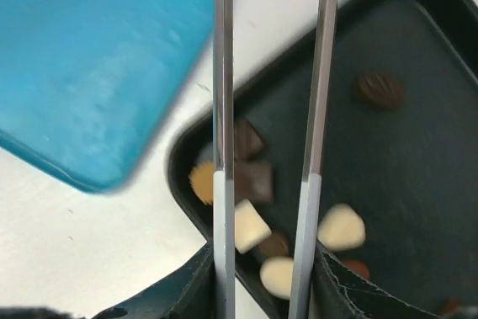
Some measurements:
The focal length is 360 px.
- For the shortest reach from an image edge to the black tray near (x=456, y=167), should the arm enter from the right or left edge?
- right
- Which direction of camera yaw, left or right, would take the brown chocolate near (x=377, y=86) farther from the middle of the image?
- left
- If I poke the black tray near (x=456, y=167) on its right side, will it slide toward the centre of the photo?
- yes
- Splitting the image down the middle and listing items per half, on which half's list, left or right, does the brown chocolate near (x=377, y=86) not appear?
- left
